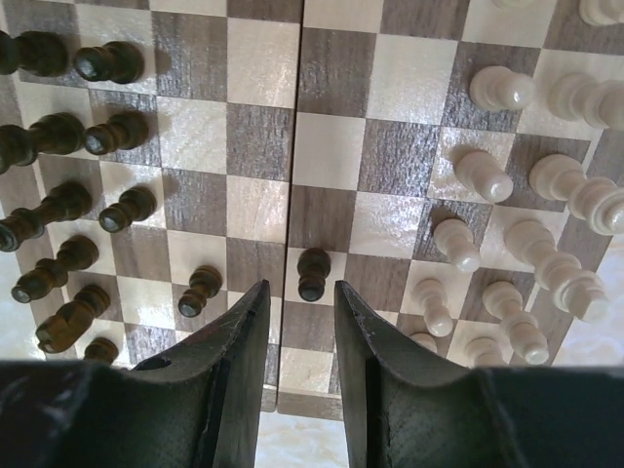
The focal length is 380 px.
Query: Can you tell how far the spot at <459, 419> is from the camera? (in cm)
Result: 3.8 centimeters
Query: How big is the depth gap between the spot at <91, 215> and the spot at <151, 41>? (in cm)
Result: 3.7 centimeters
Query: Which one is more distant from the lens: the spot at <388, 174> or the spot at <407, 339>?
Result: the spot at <388, 174>
Query: Does the gap between the lens and the spot at <323, 279> exceed 6.9 centimeters? Reply YES or NO.
Result: YES
Query: How far does the spot at <388, 174> sit from the spot at <407, 339>? (in cm)
Result: 8.9 centimeters
Query: Depth to the spot at <422, 142>, please. (in cm)
Result: 15.6 centimeters
